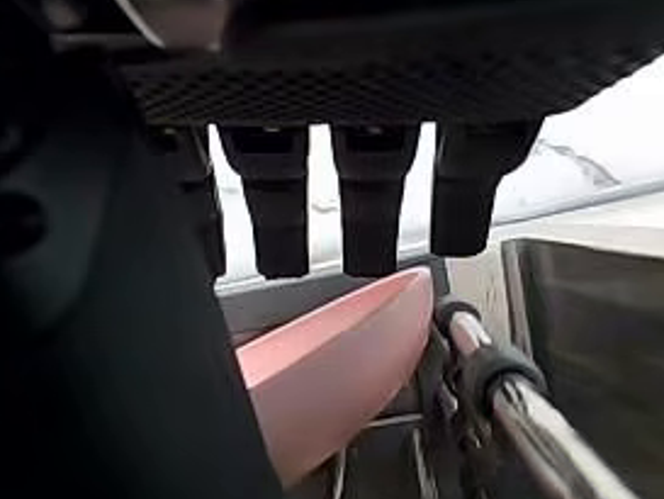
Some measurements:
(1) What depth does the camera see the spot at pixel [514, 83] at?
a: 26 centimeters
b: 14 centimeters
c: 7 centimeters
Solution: c
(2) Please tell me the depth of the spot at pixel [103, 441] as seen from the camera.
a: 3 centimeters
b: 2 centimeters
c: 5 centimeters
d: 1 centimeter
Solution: c
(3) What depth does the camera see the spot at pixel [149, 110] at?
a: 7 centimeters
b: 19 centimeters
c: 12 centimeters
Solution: a
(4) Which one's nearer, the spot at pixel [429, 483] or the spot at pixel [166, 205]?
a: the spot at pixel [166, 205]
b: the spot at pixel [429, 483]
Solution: a
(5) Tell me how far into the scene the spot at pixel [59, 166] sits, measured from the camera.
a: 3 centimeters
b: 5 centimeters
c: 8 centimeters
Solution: b
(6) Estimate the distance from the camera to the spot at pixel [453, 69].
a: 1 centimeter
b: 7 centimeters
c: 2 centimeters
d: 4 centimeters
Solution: b
